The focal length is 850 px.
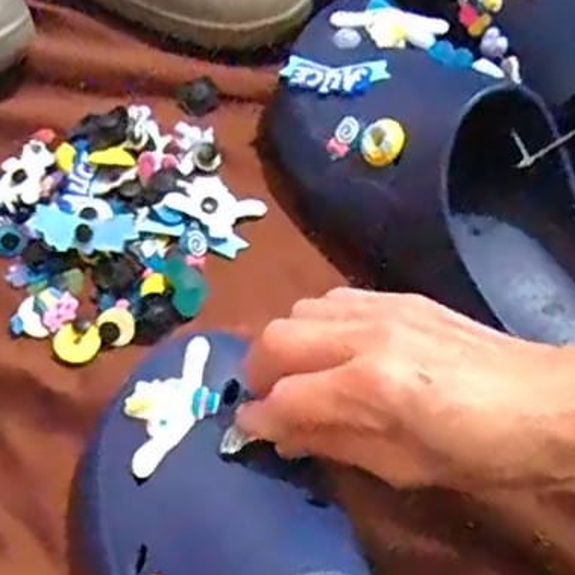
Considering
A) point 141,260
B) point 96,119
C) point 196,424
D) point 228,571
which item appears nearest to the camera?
point 228,571

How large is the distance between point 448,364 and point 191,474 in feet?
0.390

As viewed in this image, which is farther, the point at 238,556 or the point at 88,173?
the point at 88,173

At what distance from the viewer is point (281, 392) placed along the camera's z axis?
32.8 centimetres

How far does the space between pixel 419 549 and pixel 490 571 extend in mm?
33

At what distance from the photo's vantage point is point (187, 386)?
0.378 m

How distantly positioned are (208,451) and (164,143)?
0.225m

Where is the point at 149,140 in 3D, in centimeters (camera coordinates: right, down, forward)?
(-8.5, -9.1, 51.4)

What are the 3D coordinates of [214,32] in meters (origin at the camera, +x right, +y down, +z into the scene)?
(-0.048, -0.168, 0.552)

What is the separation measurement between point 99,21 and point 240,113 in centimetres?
12.9

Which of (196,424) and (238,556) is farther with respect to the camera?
(196,424)

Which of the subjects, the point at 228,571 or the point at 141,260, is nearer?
the point at 228,571

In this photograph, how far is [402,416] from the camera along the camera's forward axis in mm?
309

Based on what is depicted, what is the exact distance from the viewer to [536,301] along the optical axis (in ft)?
1.511

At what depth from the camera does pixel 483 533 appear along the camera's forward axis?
40.1 cm

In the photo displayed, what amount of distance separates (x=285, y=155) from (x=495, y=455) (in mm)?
251

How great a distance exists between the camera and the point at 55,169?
1.620ft

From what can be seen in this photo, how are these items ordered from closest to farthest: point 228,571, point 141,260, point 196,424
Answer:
1. point 228,571
2. point 196,424
3. point 141,260

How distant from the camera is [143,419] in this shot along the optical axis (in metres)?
0.375

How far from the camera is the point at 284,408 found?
325mm

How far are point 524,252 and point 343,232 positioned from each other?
100 millimetres

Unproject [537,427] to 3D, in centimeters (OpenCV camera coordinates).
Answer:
(8.9, 5.0, 31.3)

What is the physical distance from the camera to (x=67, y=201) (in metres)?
0.488
